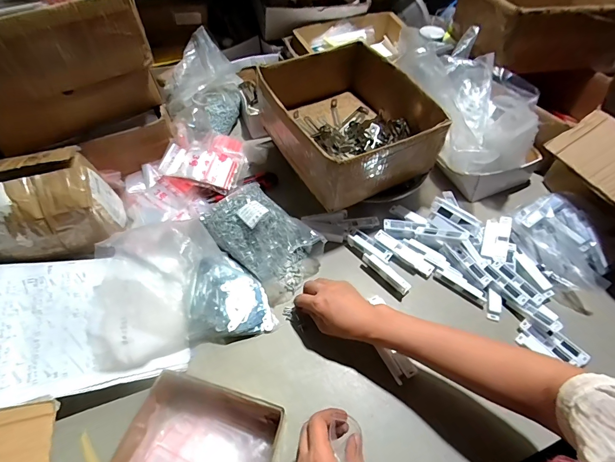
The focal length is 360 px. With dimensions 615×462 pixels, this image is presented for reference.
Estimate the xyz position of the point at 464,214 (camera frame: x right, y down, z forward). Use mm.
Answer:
(290, -31, 663)

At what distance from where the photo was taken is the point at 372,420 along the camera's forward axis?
1.657 feet

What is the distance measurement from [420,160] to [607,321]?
41.0 cm

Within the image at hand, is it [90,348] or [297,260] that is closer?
[90,348]

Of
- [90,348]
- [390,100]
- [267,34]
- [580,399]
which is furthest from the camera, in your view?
[267,34]

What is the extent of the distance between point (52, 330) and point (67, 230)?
153 millimetres

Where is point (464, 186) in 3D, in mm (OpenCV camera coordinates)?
(323, -92, 739)

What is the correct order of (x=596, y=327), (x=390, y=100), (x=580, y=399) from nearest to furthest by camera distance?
(x=580, y=399) → (x=596, y=327) → (x=390, y=100)

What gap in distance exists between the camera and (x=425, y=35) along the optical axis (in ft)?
2.98

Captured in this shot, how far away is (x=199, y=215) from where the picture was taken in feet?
2.22

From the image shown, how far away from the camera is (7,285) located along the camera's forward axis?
0.53m

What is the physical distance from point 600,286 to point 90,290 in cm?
82.6

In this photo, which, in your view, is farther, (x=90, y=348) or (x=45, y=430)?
(x=90, y=348)

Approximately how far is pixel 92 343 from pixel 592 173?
83.1 centimetres

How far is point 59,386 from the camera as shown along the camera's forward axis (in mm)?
479

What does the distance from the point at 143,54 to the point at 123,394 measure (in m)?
0.54

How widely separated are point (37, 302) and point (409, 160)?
0.64 meters

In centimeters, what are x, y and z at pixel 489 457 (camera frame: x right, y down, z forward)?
(25.9, 32.3, 51.1)

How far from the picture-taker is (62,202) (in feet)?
1.78

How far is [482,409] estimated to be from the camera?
0.52 metres

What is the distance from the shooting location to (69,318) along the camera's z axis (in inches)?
21.29

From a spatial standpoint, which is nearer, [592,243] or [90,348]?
[90,348]

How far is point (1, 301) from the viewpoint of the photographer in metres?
0.52
